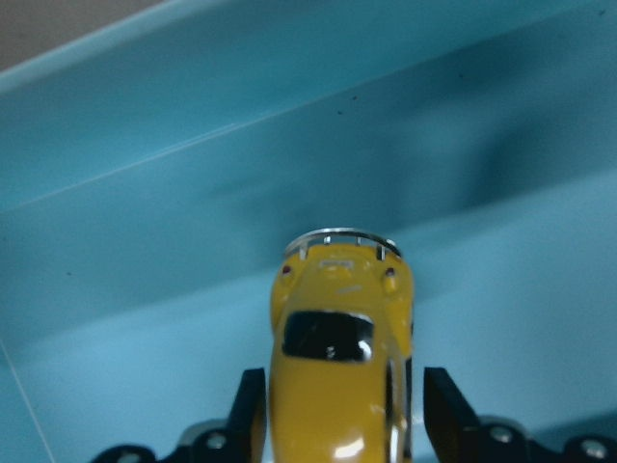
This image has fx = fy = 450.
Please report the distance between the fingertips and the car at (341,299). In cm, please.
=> I estimate 4cm.
